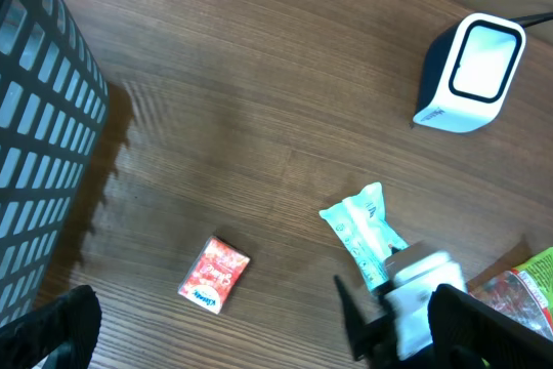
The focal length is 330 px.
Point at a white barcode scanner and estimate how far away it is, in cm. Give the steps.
Position in the image: (475, 51)
Edges: (444, 33), (510, 80)
Size in pixels = √((510 − 444)² + (80 − 33)²) = 81 px
Actual size ≈ 9.6 cm
Depth = focal length × actual size ÷ size in pixels = 330 × 9.6 ÷ 81 = 39.1 cm
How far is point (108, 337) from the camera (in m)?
0.38
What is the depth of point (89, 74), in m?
0.29
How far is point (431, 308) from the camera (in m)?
0.10
